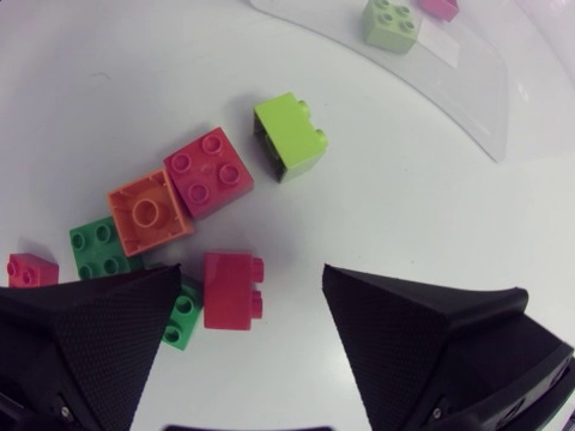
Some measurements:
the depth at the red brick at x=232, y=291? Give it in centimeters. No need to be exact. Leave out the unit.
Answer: 10
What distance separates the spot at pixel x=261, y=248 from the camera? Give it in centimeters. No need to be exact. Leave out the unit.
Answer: 14
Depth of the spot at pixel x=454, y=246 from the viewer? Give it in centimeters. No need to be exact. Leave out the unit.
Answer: 15
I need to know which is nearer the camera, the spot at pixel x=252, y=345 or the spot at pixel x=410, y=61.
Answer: spot at pixel x=252, y=345
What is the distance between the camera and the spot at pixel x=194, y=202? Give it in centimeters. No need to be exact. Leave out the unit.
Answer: 11
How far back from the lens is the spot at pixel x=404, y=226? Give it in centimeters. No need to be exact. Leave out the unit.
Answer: 15
